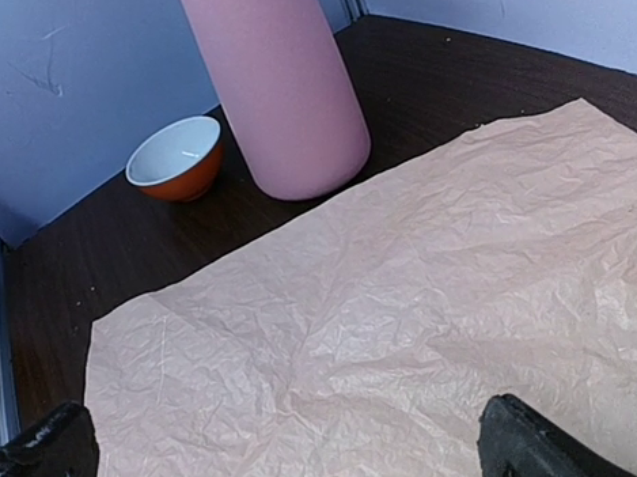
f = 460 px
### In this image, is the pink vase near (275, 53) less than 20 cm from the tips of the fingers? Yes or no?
No

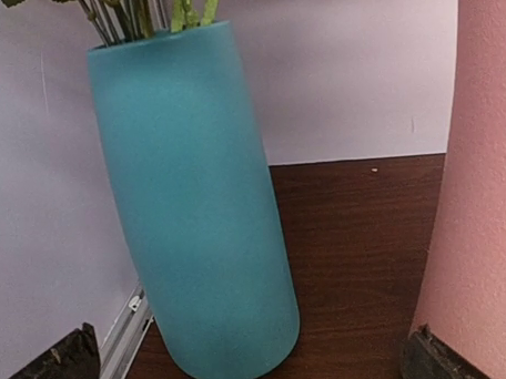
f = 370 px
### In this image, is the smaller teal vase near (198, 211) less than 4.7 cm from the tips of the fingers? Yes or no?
No

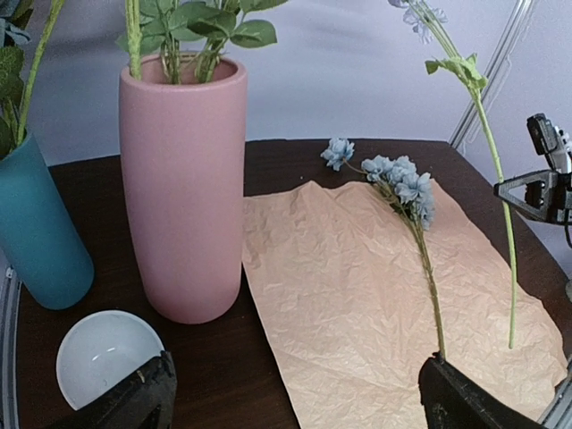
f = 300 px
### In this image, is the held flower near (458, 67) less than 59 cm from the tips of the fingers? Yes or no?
Yes

